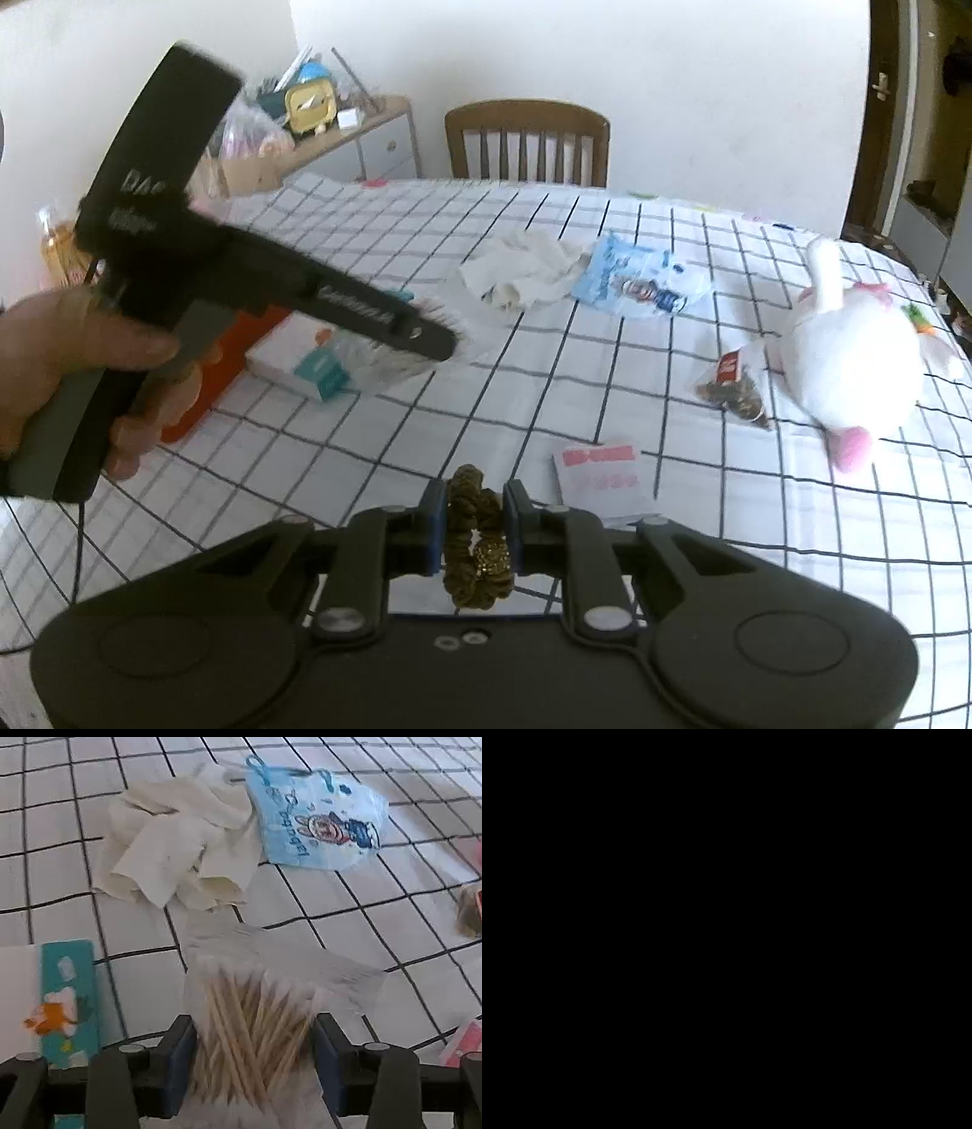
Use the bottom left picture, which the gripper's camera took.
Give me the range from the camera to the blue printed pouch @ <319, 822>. around 314 millimeters
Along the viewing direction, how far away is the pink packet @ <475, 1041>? around 218 millimeters
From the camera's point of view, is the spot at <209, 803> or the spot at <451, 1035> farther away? the spot at <209, 803>
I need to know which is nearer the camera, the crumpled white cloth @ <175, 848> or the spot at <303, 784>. the crumpled white cloth @ <175, 848>
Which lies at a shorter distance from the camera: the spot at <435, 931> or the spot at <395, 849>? the spot at <435, 931>
